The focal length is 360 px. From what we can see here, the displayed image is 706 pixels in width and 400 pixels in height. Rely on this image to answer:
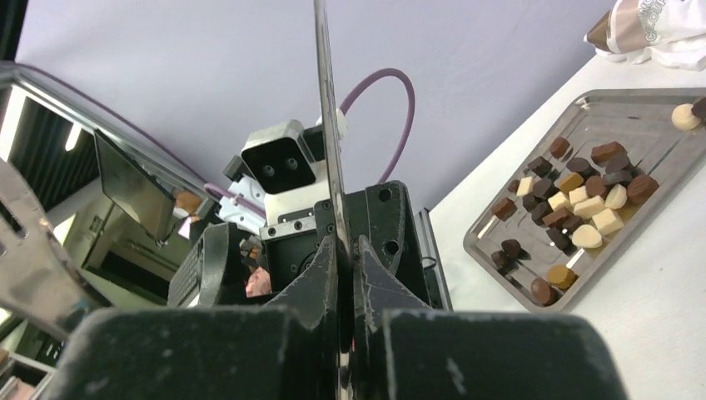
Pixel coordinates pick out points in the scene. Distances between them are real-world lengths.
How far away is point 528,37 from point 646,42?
0.198 metres

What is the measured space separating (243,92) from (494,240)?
582 millimetres

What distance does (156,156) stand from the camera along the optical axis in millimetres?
831

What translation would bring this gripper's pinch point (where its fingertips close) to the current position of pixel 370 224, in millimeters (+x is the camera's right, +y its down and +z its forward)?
(12, -4, 49)

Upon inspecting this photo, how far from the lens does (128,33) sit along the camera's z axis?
71.3cm

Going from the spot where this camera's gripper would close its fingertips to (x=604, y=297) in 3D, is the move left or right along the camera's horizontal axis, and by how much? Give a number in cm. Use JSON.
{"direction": "right", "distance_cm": 29.2}

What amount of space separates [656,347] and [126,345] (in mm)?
459

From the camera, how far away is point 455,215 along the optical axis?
0.758m

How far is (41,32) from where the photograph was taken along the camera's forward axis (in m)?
0.719

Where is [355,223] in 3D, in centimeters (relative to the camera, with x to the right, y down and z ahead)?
(0.3, 1.3, 20.9)

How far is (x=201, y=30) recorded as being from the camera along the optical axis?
27.80 inches

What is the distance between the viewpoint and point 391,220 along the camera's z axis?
196 millimetres

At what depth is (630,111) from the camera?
1.719 feet

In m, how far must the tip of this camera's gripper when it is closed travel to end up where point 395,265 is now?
0.044

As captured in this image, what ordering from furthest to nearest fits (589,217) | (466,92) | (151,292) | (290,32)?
(151,292) > (466,92) > (290,32) > (589,217)

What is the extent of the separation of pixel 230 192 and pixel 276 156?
0.227 metres

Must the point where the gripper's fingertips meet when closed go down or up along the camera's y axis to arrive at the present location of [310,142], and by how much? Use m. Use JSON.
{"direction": "up", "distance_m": 0.055}

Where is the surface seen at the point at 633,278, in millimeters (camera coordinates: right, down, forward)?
(312, 85, 393)

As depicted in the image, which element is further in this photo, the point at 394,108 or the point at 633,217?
the point at 394,108

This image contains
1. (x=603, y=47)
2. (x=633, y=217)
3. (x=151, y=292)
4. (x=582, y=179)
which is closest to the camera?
(x=633, y=217)

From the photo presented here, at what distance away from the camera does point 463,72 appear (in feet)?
2.398

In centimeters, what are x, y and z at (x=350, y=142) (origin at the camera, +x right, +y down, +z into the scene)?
(-0.3, -13.3, 82.0)

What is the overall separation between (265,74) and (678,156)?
0.687m

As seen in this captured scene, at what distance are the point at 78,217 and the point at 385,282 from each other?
5488 mm

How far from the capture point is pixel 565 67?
0.717 metres

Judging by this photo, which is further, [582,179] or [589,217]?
[582,179]

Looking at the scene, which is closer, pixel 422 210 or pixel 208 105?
pixel 208 105
